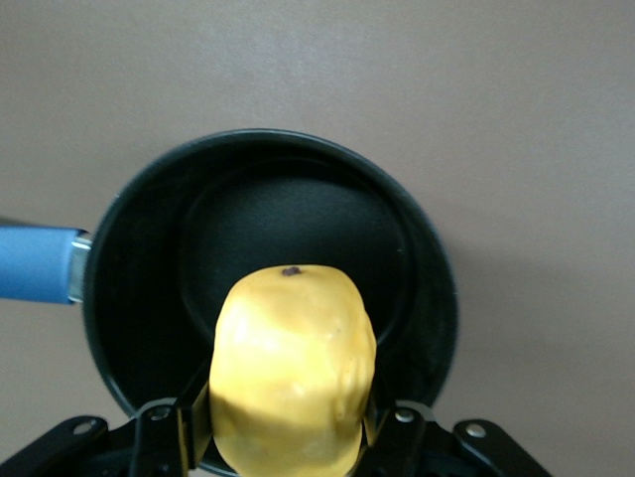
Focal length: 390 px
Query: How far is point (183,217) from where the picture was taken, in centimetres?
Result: 23.1 cm
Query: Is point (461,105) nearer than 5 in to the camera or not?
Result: no
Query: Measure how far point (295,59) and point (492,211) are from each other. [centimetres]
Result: 15.2 cm
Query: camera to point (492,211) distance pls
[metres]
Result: 0.238 m
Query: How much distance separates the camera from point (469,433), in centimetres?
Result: 10.3 cm
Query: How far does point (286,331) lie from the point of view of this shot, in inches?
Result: 4.8 in
